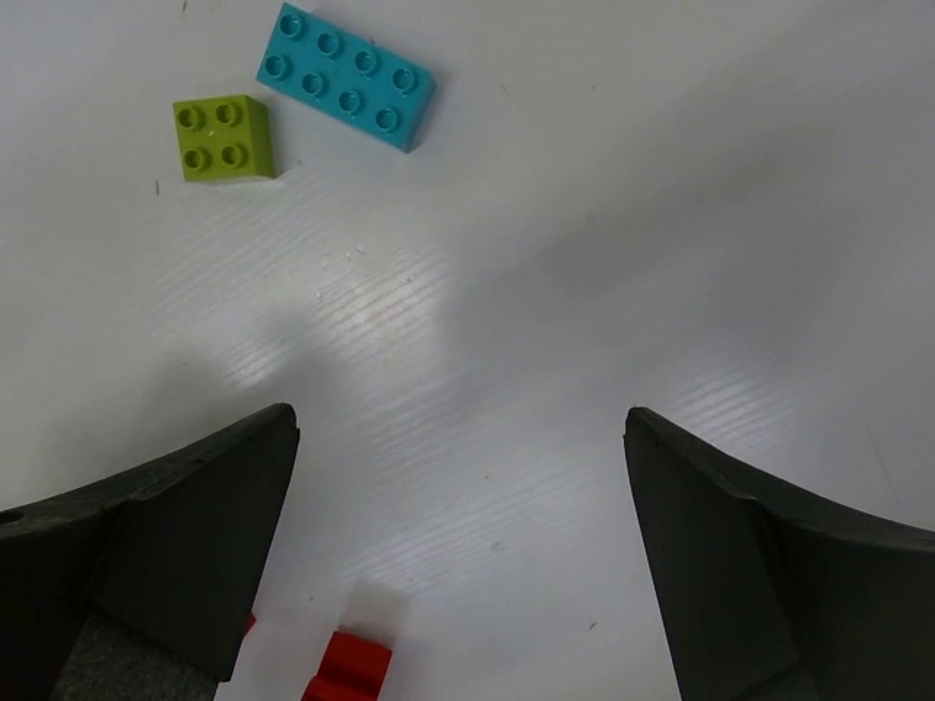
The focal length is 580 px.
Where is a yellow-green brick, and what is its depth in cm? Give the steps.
Location: (222, 132)
Endpoints: (179, 145), (269, 134)
Span in pixels = √((269 − 179)² + (145 − 134)²) = 91 px
Real span ≈ 3.6 cm
Depth = focal length × real span / span in pixels = 580 × 3.6 / 91 = 22.9 cm
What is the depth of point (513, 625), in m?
0.282
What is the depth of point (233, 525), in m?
0.113
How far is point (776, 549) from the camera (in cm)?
7.3
